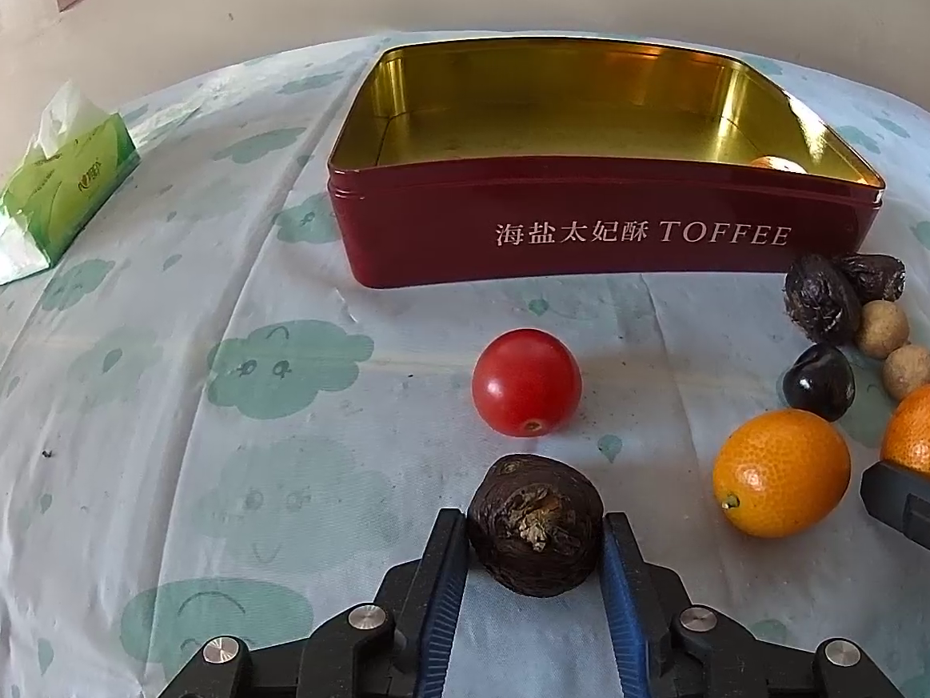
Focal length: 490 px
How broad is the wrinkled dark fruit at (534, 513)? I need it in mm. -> 32 mm
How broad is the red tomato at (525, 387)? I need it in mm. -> 30 mm
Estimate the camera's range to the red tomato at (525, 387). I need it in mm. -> 130 mm
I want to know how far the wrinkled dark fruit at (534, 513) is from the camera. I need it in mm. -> 110 mm
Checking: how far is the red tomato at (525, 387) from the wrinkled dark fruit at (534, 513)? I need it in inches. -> 1.4 in
